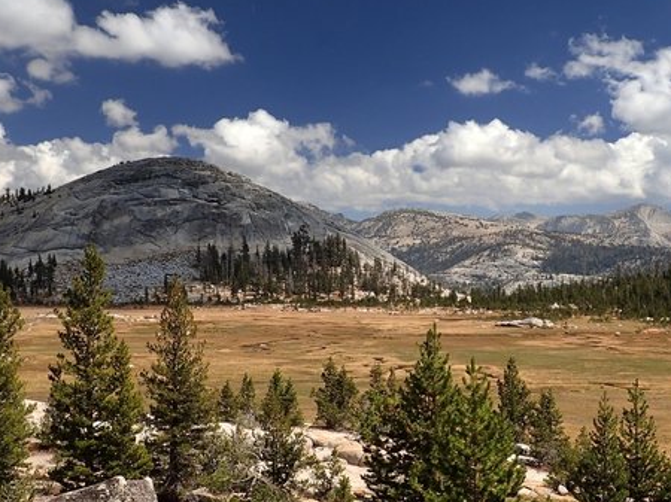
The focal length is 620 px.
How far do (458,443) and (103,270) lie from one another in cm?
2733

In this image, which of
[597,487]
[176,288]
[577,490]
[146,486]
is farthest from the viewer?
[176,288]

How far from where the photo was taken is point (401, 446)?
24419 millimetres

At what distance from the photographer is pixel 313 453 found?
158 ft

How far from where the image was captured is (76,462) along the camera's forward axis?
1340 inches

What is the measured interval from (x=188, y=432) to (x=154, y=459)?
313cm

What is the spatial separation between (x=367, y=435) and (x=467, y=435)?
24.0 feet

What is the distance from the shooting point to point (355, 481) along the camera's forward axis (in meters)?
48.2

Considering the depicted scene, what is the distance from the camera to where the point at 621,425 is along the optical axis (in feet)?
191

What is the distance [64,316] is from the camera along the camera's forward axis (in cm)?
3721

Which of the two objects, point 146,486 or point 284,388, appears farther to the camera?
point 284,388

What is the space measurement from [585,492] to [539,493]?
17.0 m

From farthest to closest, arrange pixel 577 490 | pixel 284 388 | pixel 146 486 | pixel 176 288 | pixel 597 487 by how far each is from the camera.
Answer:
pixel 284 388
pixel 176 288
pixel 577 490
pixel 597 487
pixel 146 486

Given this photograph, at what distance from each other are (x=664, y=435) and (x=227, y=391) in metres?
42.4

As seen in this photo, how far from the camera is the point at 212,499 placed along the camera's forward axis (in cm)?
4195

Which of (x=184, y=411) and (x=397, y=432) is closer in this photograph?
(x=397, y=432)

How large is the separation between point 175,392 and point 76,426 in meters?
6.50

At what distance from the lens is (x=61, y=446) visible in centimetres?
3507

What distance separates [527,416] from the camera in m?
59.8

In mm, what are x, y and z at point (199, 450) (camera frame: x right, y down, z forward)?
(-8883, 13278, 40789)

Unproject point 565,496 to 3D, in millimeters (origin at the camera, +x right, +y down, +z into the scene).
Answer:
(18493, 19756, 47054)

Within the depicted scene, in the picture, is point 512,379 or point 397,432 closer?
point 397,432

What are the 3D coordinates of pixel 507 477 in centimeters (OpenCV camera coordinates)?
(550, 724, 1888)
